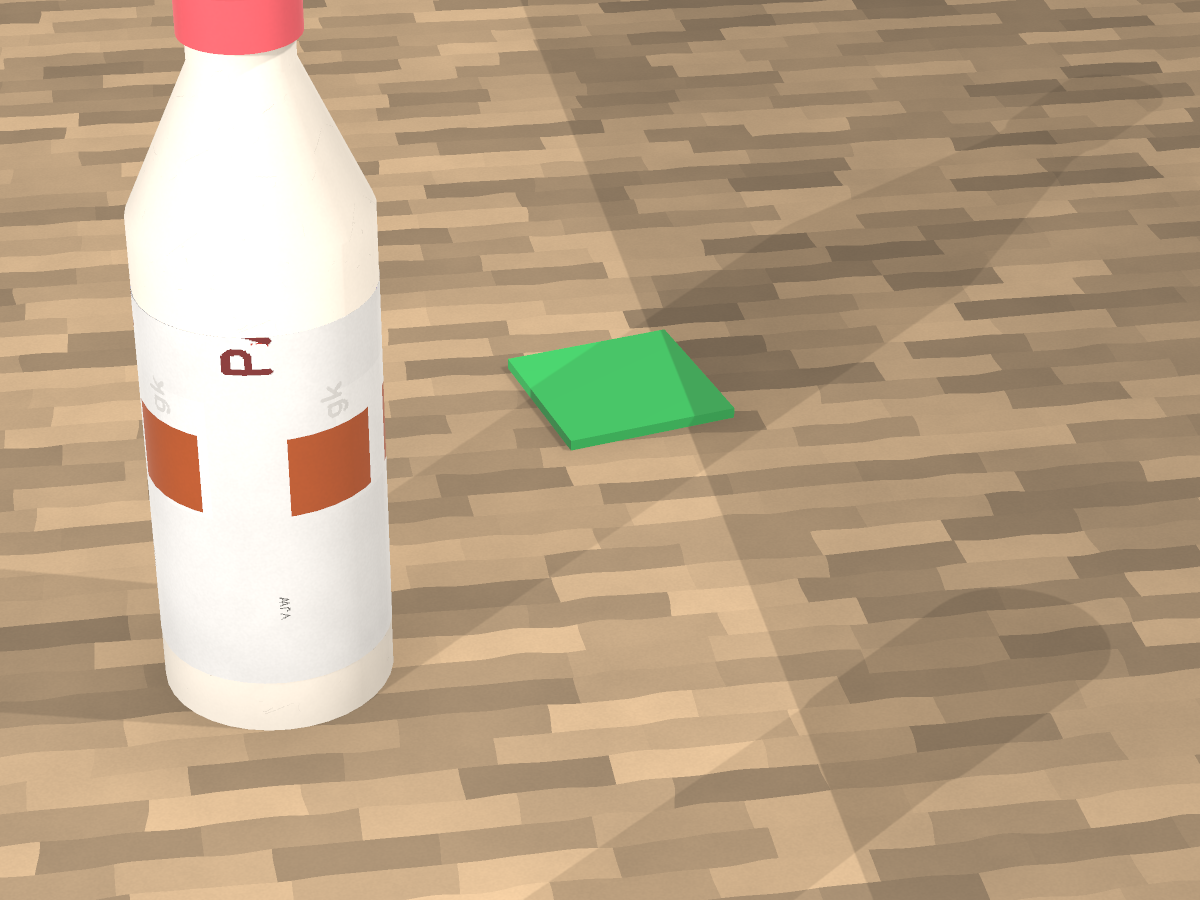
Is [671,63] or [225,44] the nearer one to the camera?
[225,44]

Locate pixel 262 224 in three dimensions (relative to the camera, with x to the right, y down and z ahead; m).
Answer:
(-0.078, -0.052, 0.616)

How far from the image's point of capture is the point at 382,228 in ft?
3.07

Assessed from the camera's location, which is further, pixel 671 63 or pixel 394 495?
pixel 671 63

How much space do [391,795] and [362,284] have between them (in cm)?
12.9

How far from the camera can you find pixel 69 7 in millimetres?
1107

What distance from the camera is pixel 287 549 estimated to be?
65.9cm

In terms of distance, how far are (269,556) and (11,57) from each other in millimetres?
468

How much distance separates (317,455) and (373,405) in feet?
0.07

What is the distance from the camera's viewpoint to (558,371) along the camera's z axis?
84.2cm

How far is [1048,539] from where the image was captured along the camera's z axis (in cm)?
76.8

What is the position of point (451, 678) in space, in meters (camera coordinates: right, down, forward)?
(-0.040, 0.061, 0.707)

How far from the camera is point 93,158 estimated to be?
3.219 ft

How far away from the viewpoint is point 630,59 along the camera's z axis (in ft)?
3.50

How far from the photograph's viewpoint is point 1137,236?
935 millimetres

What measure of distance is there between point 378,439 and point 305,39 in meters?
0.45

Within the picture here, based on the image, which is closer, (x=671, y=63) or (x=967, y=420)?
(x=967, y=420)

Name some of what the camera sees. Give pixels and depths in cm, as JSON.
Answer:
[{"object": "tile", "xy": [619, 389], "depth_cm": 83.2}]
